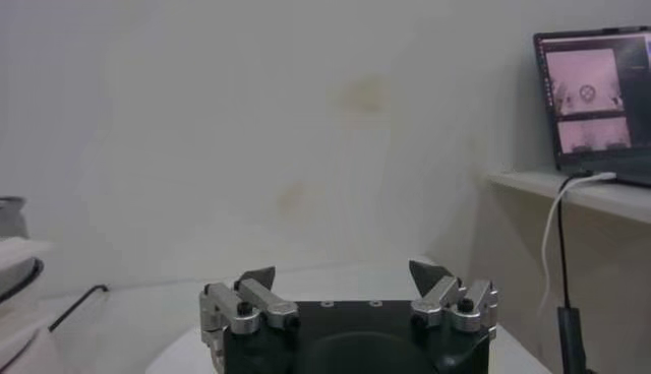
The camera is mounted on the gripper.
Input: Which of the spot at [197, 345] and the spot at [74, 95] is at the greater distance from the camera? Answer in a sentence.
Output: Of the spot at [197, 345] and the spot at [74, 95], the more distant from the viewpoint is the spot at [74, 95].
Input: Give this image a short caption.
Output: Robot gripper facing a stained pale wall
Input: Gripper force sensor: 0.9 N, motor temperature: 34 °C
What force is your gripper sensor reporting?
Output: My gripper force sensor reads 0.9 N.
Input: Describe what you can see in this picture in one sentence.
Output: My black and silver gripper is at the bottom of the view, facing a pale wall with a few faint stains, with an open laptop on a white shelf to the right and cables hanging below it.
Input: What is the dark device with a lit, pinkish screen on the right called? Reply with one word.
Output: Laptop
